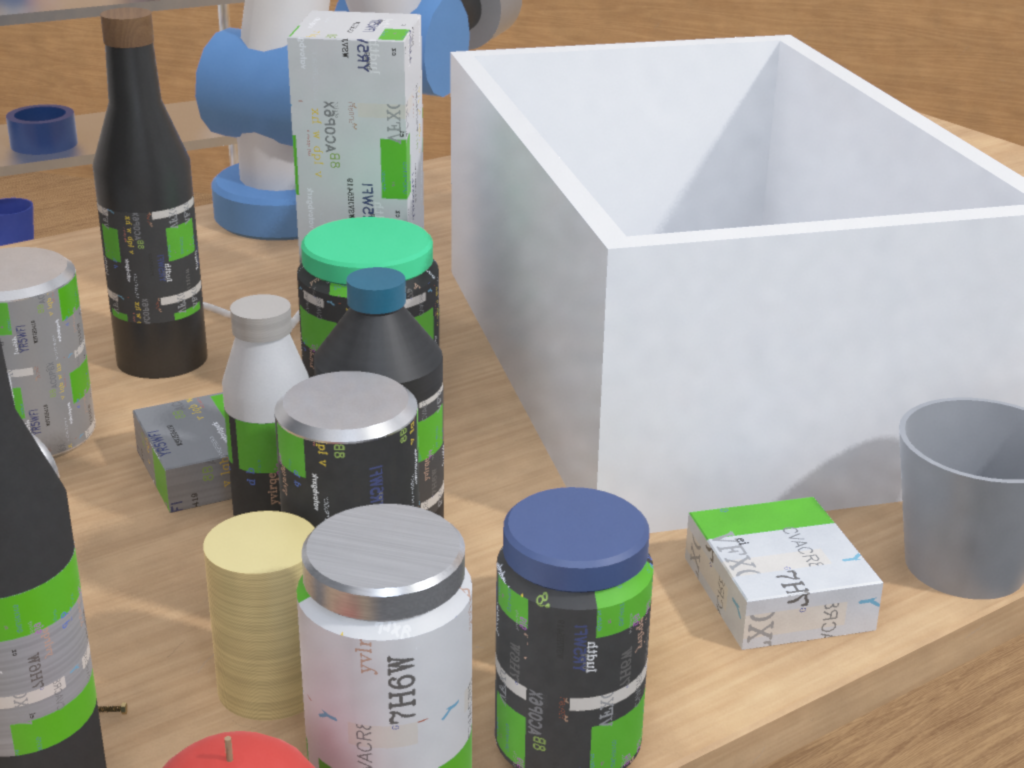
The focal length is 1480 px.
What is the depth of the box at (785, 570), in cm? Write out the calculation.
Physical size ≈ 8.2 cm
Edges: (701, 583), (863, 559)
Apparent size = √((863 - 701)² + (583 - 559)²) = 164 px
Depth = focal length · physical size / apparent size = 1480 · 8.2 / 164 = 74.0 cm
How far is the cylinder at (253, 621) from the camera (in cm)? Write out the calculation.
Physical size ≈ 9.3 cm
Edges: (248, 718), (259, 512)
Apparent size = √((259 - 248)² + (718 - 512)²) = 206 px
Depth = focal length · physical size / apparent size = 1480 · 9.3 / 206 = 66.8 cm
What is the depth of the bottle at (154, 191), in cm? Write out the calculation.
Physical size ≈ 5.9 cm
Edges: (96, 198), (192, 187)
Apparent size = √((192 - 96)² + (198 - 187)²) = 97 px
Depth = focal length · physical size / apparent size = 1480 · 5.9 / 97 = 90.0 cm
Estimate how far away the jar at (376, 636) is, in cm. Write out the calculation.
Physical size ≈ 6.6 cm
Edges: (300, 636), (471, 636)
Apparent size = 471 - 300 = 171 px
Depth = focal length · physical size / apparent size = 1480 · 6.6 / 171 = 57.1 cm
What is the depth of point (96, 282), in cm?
110.8
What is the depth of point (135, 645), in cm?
71.8
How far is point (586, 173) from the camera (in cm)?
110.8
